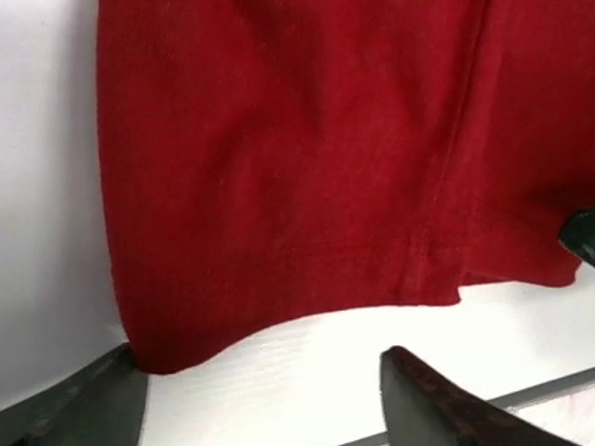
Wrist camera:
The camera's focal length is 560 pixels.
1. Looking down the gripper's axis, how far ahead of the tips is the red cloth at (x=342, y=125)?
52 mm
2. aim check on the red cloth at (x=342, y=125), tolerance 30 mm
True or false?
false
